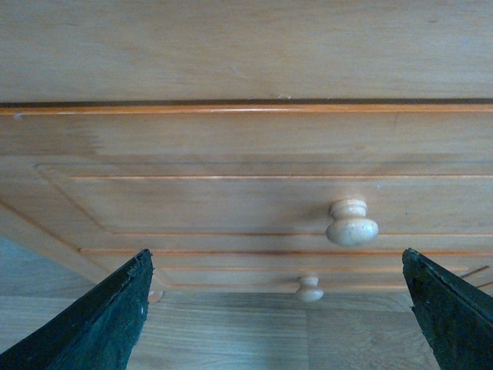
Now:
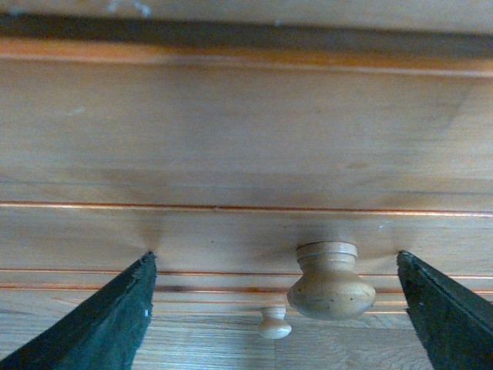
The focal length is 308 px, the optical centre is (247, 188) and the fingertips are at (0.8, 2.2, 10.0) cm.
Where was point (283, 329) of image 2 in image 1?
[317, 292]
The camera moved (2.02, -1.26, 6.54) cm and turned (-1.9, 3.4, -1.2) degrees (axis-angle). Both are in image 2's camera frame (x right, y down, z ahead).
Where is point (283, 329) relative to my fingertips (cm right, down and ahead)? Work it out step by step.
Same point in image 1: (317, 292)
Lens distortion: small
With the camera's turn undone = (317, 292) rotated by (1.9, -3.4, 1.2) degrees = (295, 281)
Shift in y = 281 - 329 = -48 px
Pixels from centre = 281 - 188 = 93 px
Depth = (focal length * move down - pixels from centre * move ahead) / shift = (308 * (-1.26) - 93 * 6.54) / (-48) = (-388.08 - 608.22) / (-48) = -996.3 / (-48) = 20.8 cm
Right of the camera = (x - centre x) * depth / focal length = (283 - 247) * 20.8 / 308 = 2.4 cm
Down from the camera = (y - centre y) * depth / focal length = (329 - 188) * 20.8 / 308 = 9.5 cm
Offset = (right, down, depth) - fingertips = (2.4, 9.5, 20.8) - (0.8, 2.2, 10.0) = (1.6, 7.3, 10.8) cm
Would closing now pinch that exact spot? no
